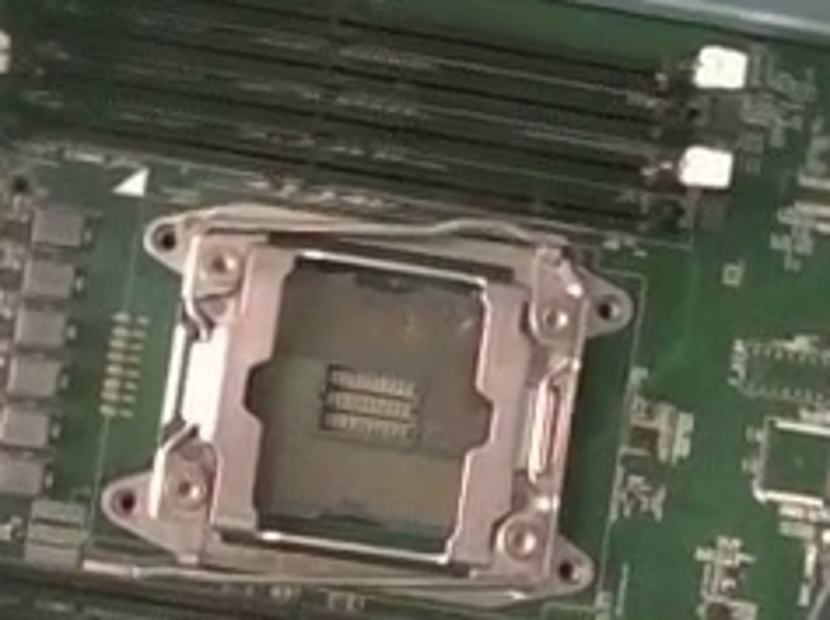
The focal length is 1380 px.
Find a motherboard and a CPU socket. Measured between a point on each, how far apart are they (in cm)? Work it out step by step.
Motherboard: at (264, 446), depth ≈ 28.8 cm
CPU socket: at (372, 380), depth ≈ 28.9 cm
Offset in the image plane ≈ 2.7 cm
Depth offset = 28.9 − 28.8 = 0.1 cm
Distance = √(offset in the image plane² + depth offset²) = √(2.7² + 0.1²) = 2.7 cm
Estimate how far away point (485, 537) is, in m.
0.285
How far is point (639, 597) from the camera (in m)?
0.293
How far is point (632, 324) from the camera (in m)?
0.294
